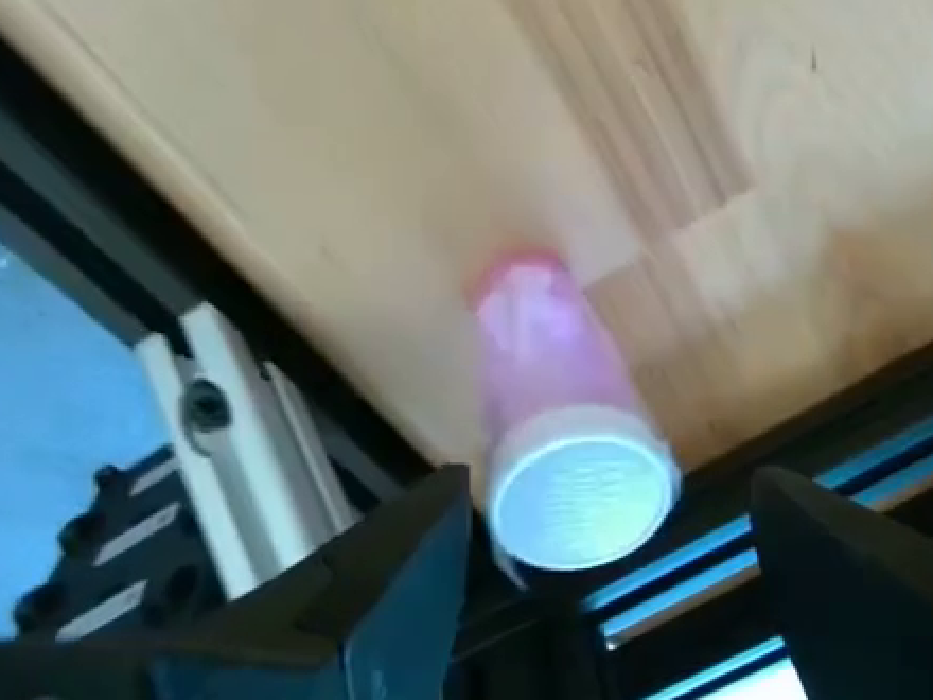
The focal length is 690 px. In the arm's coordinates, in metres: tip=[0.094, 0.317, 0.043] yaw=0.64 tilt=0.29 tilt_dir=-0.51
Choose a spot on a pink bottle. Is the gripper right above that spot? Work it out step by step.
Pink bottle: pixel (584, 465)
Where the gripper would land: (623, 490)
Gap right in the picture ≈ -0.008 m
Gap up in the picture ≈ 0.015 m
Picture right, in the arm's axes = (cos(yaw), sin(yaw)) = (cos(0.64), sin(0.64)) = (0.802, 0.597)
Picture up, in the arm's axes = (-sin(yaw), cos(yaw)) = (-0.597, 0.802)
Move = gap right * picture right + gap up * picture up = -0.008 * (0.802, 0.597) + 0.015 * (-0.597, 0.802) = (-0.015, 0.007) m
New position = tip + move = (0.094, 0.317) + (-0.015, 0.007) = (0.079, 0.324) m
Distance to move = sqrt((-0.015)^2 + 0.007^2) = 0.017 m
Lined up (within 0.02 m)? 0.017 < 0.02, so yes
